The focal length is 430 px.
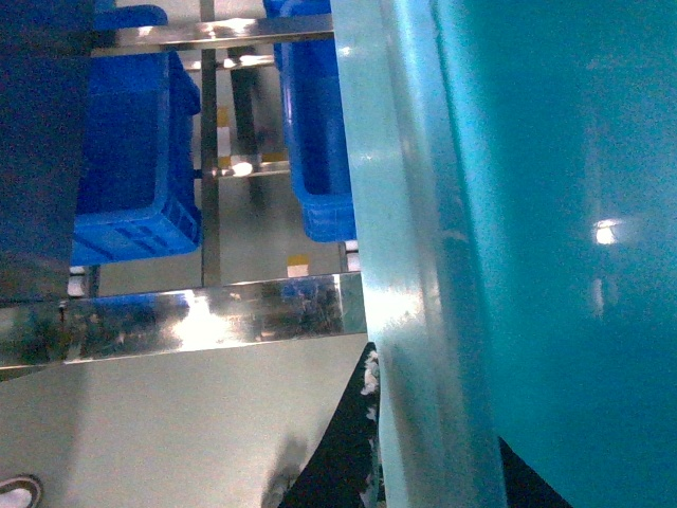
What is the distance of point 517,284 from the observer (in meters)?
0.154

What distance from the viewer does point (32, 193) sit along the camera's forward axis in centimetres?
26.1

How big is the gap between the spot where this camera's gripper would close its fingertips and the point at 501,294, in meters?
0.071

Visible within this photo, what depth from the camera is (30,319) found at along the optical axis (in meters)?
0.239

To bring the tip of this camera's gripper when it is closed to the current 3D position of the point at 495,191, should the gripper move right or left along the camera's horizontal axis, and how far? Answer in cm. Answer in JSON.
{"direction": "right", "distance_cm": 4.7}

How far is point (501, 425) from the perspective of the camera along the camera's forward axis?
0.467 ft

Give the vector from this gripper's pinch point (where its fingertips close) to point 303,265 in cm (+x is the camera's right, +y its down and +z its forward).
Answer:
(-9.4, -1.6, 78.0)

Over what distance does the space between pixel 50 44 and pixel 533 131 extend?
1.072 feet

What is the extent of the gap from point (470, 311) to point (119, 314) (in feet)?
0.791

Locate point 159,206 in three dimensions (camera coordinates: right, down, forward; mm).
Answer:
(-222, -66, 511)

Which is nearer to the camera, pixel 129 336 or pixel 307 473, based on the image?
pixel 307 473

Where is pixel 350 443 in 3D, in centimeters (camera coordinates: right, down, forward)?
(0.1, 2.9, 6.8)

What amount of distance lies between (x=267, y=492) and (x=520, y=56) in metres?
0.871

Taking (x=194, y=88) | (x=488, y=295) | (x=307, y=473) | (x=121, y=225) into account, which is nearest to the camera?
(x=307, y=473)

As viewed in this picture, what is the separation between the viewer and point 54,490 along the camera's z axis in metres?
0.821

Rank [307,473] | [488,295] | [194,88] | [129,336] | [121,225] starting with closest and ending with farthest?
[307,473], [488,295], [129,336], [121,225], [194,88]

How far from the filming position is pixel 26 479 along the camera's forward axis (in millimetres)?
811

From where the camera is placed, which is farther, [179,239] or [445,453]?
[179,239]

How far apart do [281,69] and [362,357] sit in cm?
58.5

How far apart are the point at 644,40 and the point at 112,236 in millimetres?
572

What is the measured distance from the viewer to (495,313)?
15.0 centimetres

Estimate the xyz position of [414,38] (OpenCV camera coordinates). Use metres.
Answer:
(0.010, -0.032, 0.061)

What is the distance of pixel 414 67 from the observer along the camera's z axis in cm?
6.0

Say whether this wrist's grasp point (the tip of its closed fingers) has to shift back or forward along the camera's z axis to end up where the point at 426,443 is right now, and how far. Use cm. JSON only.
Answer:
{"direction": "back", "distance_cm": 2.3}

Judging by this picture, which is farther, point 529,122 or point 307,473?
point 529,122

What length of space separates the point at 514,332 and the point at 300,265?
2.443ft

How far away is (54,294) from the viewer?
27.0cm
